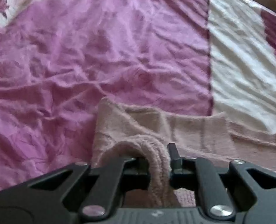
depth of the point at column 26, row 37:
0.330 meters
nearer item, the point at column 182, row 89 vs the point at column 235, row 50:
The point at column 182, row 89
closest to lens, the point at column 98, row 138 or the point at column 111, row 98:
The point at column 98, row 138
